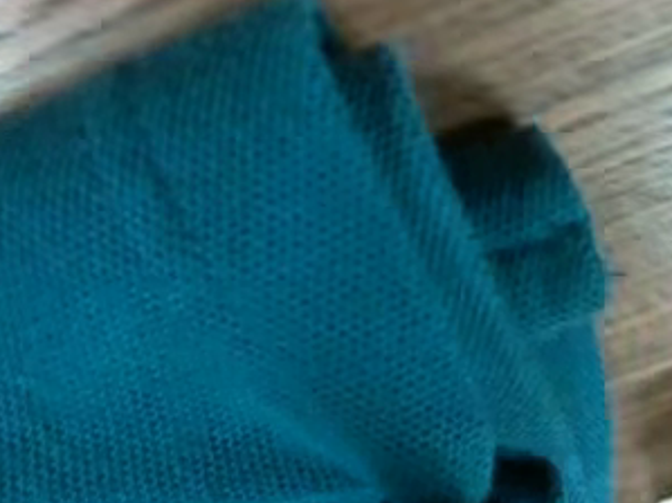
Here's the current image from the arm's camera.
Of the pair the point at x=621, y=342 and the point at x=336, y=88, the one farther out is the point at x=621, y=342.
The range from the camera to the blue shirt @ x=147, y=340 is 3.8 inches.
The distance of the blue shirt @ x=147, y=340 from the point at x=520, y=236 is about 1.9 inches.
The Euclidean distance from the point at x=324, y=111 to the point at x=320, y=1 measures 0.5 inches.
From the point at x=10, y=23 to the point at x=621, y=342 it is 3.4 inches.
